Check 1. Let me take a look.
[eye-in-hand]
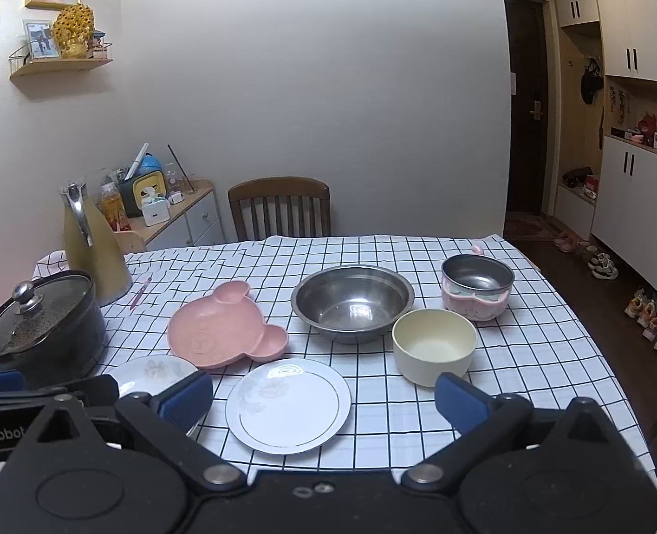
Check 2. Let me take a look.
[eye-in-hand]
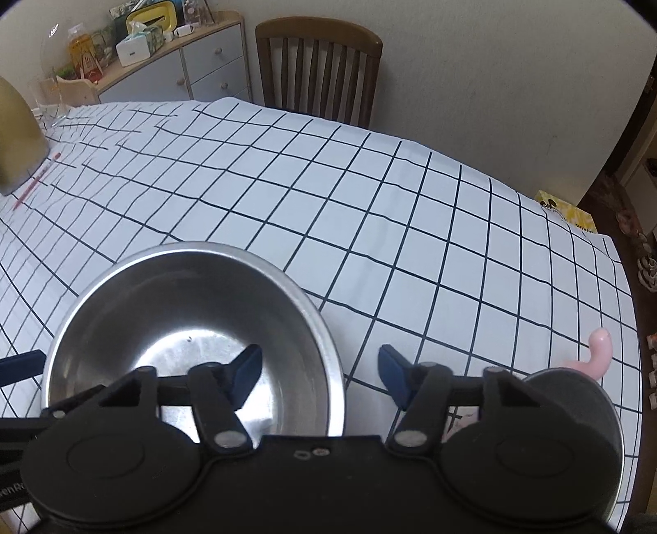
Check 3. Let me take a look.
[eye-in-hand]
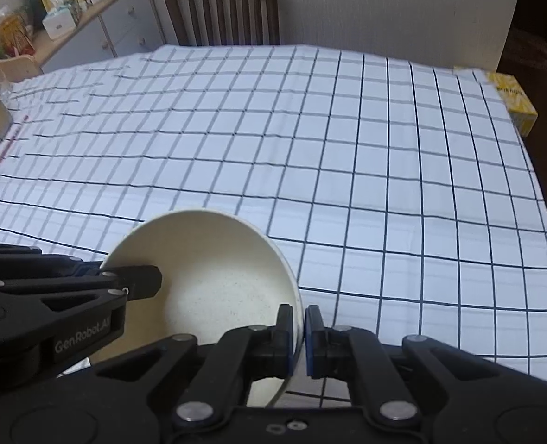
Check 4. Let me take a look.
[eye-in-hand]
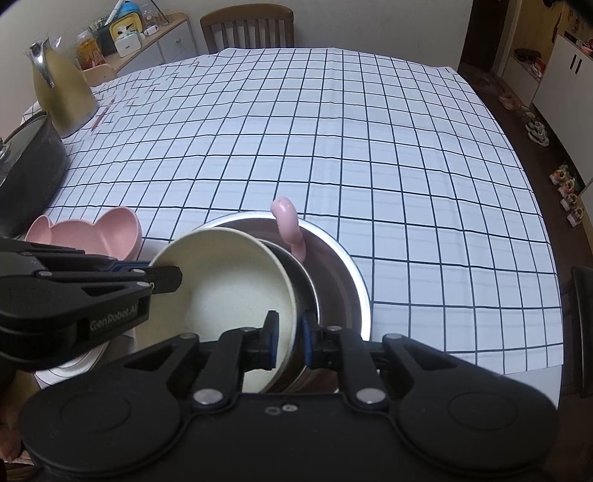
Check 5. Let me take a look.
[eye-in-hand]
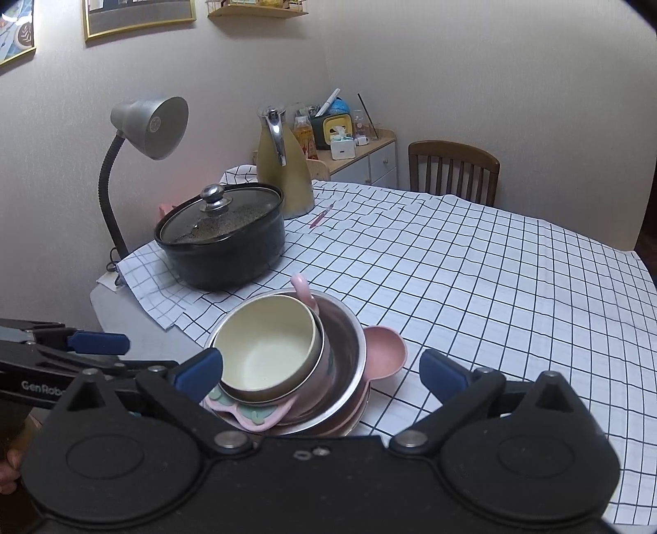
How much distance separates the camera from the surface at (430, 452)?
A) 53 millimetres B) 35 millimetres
A
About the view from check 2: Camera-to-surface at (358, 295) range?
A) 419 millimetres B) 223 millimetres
B
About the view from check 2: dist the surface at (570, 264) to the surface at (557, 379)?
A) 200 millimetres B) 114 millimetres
A
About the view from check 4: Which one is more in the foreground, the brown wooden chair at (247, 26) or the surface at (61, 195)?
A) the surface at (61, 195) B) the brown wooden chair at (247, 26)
A
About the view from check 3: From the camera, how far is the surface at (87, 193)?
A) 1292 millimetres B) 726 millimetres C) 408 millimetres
C
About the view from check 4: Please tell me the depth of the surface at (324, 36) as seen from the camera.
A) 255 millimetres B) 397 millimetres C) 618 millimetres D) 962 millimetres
D
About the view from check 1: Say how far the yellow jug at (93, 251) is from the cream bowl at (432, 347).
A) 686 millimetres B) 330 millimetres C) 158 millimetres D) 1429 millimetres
A
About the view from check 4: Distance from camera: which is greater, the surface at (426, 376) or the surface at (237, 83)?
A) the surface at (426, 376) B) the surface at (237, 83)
B
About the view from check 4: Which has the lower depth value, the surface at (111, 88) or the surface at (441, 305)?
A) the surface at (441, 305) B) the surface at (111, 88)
A
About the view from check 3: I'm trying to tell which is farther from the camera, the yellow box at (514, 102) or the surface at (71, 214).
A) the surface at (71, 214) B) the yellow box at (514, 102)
B
